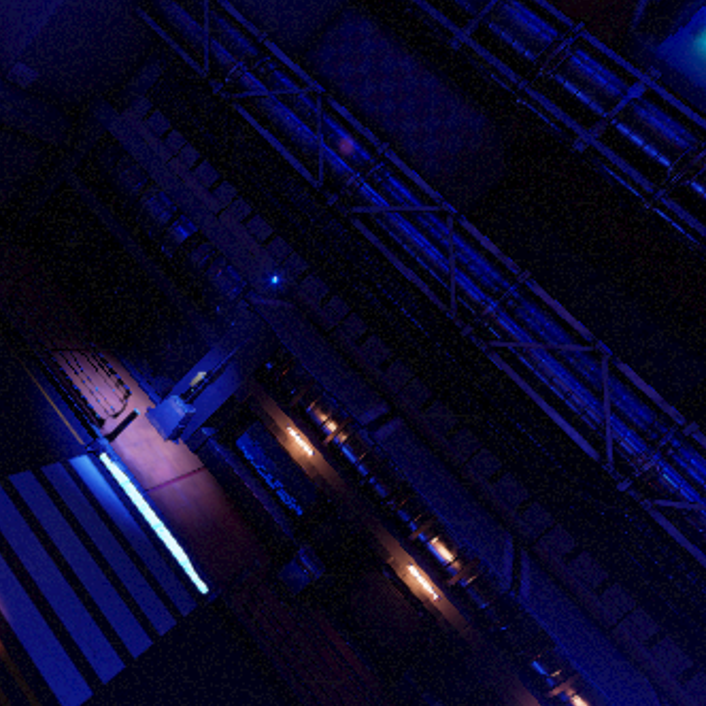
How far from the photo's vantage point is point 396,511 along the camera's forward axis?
2022 centimetres

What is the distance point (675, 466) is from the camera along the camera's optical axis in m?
17.9

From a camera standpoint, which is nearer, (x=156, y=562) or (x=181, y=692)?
(x=181, y=692)

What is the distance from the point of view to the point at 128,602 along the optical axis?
14.4m

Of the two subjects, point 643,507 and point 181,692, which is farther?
point 643,507

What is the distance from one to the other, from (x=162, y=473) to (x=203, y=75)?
11546 millimetres

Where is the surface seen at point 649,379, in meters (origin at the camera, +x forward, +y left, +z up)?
(28.92, -11.47, -0.87)

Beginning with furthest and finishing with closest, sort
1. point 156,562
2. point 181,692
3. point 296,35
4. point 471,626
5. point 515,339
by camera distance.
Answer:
point 296,35, point 471,626, point 515,339, point 156,562, point 181,692

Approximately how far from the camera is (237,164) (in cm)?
2057

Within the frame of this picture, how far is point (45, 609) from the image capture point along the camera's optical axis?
12459mm

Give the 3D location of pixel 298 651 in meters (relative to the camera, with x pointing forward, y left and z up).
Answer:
(17.87, 1.51, -7.41)

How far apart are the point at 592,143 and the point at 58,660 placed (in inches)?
734

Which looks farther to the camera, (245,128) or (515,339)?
(245,128)

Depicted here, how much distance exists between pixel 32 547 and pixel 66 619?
1.59 metres

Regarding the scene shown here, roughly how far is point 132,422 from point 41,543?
6.25m

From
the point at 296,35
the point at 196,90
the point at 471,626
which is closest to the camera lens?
the point at 471,626

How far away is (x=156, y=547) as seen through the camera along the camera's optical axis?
16491mm

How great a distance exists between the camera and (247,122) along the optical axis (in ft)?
67.6

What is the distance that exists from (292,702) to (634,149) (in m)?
17.7

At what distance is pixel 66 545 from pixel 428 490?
7.80 metres

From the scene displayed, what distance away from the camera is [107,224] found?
2149cm

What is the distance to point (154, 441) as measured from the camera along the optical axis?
19.7 m

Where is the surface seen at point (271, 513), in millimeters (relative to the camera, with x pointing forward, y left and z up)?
(20691, 2582, -4702)
